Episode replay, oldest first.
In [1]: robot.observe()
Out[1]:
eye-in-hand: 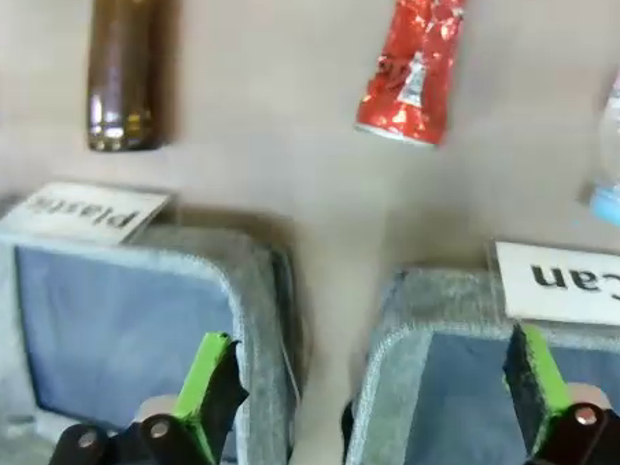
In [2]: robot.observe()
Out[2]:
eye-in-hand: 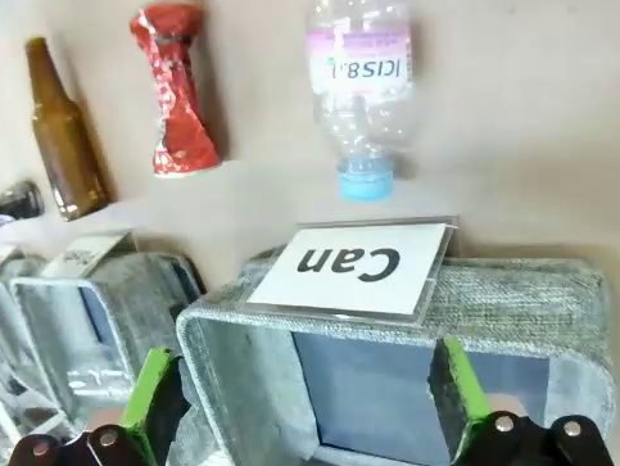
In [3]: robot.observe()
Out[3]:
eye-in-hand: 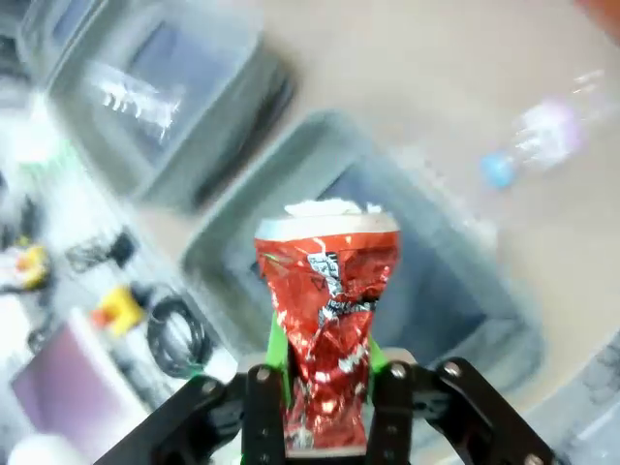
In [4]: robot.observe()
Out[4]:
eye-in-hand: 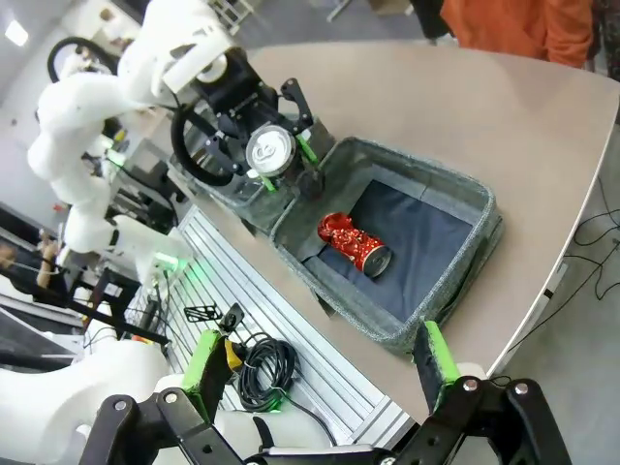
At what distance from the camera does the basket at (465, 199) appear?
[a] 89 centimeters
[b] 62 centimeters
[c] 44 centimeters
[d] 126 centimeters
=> c
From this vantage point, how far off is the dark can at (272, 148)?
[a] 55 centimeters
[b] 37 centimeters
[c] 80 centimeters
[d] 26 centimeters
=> b
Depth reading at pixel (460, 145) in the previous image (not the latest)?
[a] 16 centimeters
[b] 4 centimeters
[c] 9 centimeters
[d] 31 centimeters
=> d
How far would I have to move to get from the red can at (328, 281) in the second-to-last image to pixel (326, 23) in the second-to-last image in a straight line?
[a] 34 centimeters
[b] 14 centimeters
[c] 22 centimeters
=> a
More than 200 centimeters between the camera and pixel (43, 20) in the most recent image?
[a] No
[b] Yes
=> b
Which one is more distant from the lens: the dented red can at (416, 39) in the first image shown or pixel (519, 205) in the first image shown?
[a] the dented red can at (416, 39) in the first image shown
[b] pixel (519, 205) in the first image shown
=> b
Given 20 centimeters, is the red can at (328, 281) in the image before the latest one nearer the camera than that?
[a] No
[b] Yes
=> b
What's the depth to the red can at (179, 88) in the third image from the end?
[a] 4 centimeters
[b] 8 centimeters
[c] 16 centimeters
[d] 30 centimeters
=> d
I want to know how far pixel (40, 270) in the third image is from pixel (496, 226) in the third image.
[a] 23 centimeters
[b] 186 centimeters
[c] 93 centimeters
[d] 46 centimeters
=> c
